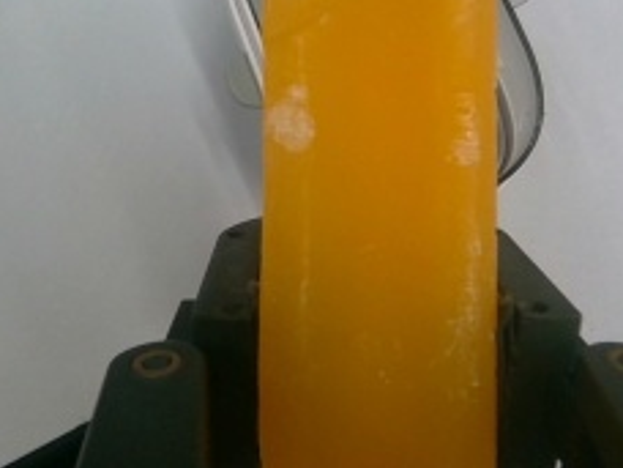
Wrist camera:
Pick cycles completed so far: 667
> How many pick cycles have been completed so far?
A total of 667 pick cycles have been completed so far.
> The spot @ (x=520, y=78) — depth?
Around 18.0 centimeters.
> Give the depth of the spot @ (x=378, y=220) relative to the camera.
Around 7.4 centimeters.
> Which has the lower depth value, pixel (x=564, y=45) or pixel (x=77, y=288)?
Pixel (x=77, y=288).
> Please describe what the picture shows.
The picture shows a long orange object with whitish scuff marks between the dark jaws of a gripper, with a clear-rimmed item partly hidden behind it on a pale surface.
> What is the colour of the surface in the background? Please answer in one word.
Grey
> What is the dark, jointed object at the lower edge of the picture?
It is a gripper, whose dark jaws are visible on both sides.
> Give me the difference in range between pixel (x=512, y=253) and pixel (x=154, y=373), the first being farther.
Around 2.2 centimeters.
